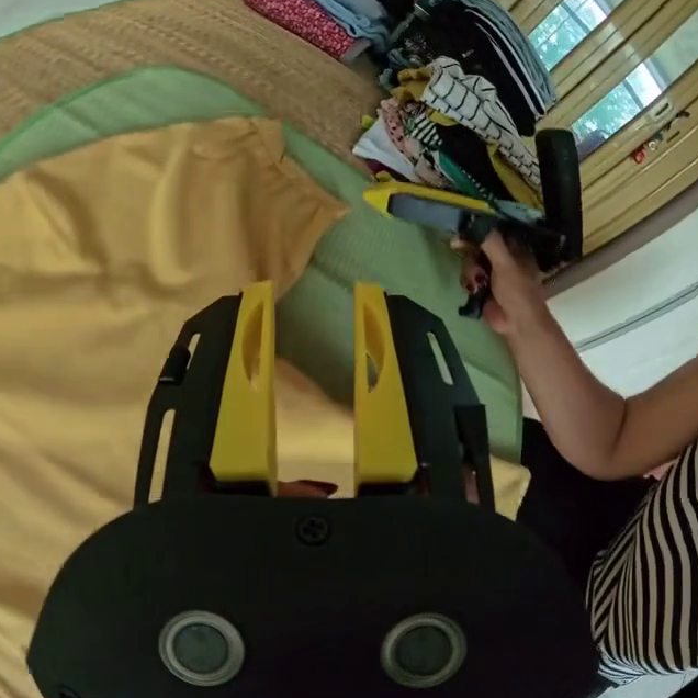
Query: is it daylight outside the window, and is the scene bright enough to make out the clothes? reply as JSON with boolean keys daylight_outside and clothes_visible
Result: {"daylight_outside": true, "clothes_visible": true}
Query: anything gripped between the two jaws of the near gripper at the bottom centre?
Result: nothing clearly gripped, jaws are open
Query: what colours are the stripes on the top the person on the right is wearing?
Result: The stripes are black and white.
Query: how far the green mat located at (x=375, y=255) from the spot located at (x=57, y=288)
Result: 29.1 centimeters
